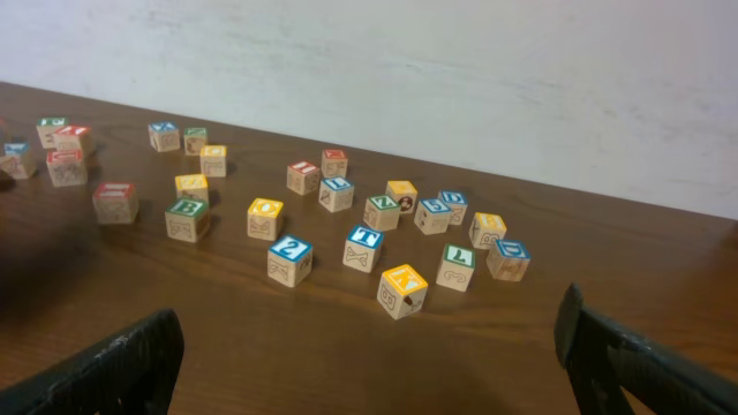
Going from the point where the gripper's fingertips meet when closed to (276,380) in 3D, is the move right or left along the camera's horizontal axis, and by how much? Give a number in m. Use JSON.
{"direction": "left", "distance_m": 0.061}

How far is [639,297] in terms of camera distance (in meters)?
0.388

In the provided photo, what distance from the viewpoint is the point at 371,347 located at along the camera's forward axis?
0.290 metres

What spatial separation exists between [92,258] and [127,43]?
0.417 metres

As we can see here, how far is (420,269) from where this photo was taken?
0.378 m

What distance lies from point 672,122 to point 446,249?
0.433 meters

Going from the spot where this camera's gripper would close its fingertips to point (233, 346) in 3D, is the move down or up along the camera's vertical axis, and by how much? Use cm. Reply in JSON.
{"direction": "down", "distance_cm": 6.8}

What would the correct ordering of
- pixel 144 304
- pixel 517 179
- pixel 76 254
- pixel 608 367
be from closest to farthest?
pixel 608 367, pixel 144 304, pixel 76 254, pixel 517 179

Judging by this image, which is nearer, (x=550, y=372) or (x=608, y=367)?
(x=608, y=367)

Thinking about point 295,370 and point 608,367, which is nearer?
point 608,367

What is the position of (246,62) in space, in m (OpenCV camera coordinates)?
(-0.184, -0.221, 0.574)

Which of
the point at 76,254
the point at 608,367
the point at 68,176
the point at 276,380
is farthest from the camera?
the point at 68,176

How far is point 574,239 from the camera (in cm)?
46.8

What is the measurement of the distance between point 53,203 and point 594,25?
2.219 feet

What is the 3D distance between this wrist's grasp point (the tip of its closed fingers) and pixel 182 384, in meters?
0.209

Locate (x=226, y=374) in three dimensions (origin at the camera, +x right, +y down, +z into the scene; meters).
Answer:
(-0.095, 0.115, 0.255)

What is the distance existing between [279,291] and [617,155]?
539 mm

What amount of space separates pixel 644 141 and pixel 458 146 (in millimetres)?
270

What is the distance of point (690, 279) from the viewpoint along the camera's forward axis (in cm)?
43.0

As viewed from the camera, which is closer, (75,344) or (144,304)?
(75,344)

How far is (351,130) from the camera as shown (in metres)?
0.605

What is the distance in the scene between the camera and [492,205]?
0.515 m

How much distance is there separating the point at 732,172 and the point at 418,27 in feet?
1.704

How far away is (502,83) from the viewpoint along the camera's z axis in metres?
0.538

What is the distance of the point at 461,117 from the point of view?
0.569 m

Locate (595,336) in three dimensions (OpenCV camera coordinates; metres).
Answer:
(0.050, 0.029, 0.081)

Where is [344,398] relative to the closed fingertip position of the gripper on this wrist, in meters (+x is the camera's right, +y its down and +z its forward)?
(-0.014, 0.096, 0.158)
